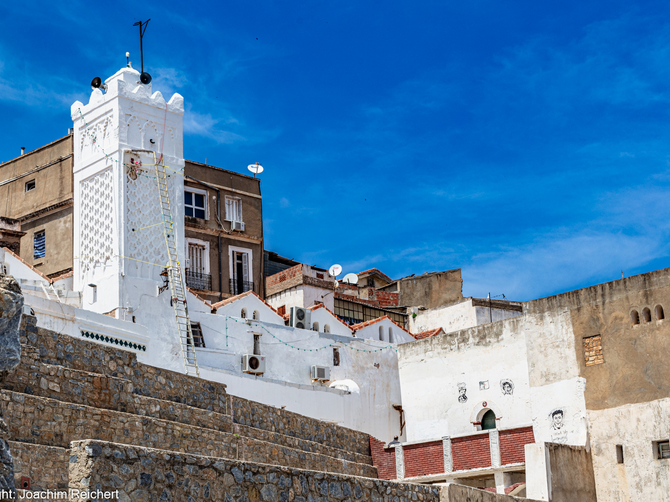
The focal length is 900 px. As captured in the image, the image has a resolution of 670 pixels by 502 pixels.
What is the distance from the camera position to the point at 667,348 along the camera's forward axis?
838 inches

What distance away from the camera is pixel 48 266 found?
2876 cm

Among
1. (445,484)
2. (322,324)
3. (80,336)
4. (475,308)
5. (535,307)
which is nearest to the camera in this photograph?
(445,484)

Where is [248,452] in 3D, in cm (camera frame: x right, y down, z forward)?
(-158, 367, 1647)

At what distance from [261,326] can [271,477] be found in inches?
726

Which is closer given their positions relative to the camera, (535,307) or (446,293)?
(535,307)

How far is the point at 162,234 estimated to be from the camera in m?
24.5

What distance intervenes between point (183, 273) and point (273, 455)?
337 inches

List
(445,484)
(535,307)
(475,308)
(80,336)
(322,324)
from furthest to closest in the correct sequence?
(475,308), (322,324), (535,307), (80,336), (445,484)

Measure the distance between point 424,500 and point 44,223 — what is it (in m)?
22.2

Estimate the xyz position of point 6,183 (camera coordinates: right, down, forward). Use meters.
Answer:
(-11.68, -2.41, 32.01)

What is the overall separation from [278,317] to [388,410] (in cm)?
447

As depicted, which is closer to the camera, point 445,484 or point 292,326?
point 445,484

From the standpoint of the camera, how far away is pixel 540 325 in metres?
24.1

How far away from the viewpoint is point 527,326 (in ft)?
80.7

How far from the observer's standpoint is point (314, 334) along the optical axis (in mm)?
27510

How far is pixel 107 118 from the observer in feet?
80.9

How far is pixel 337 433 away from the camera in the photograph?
71.9ft

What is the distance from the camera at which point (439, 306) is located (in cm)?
3928

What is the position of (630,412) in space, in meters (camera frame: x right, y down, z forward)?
(7.00, 3.82, 21.48)

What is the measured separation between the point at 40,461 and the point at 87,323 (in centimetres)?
840

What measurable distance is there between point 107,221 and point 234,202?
993 cm

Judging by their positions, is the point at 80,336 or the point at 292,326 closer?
the point at 80,336
